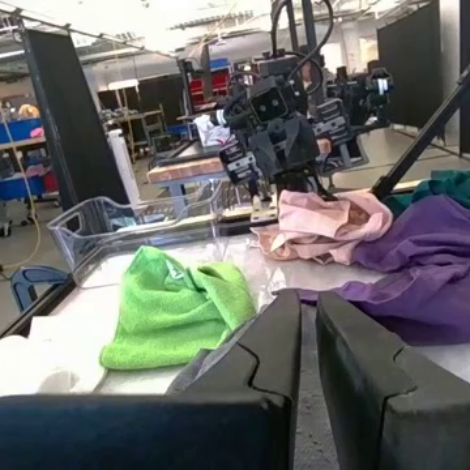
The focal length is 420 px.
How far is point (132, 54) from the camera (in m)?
4.678
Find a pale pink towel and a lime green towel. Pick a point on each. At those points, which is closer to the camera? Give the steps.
Pale pink towel: pixel (320, 229), depth ≈ 57.5 cm
Lime green towel: pixel (184, 306), depth ≈ 46.4 cm
Compare the depths: 46.4 < 57.5
Closer to the camera: lime green towel
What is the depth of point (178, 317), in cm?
45.3
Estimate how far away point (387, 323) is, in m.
0.389
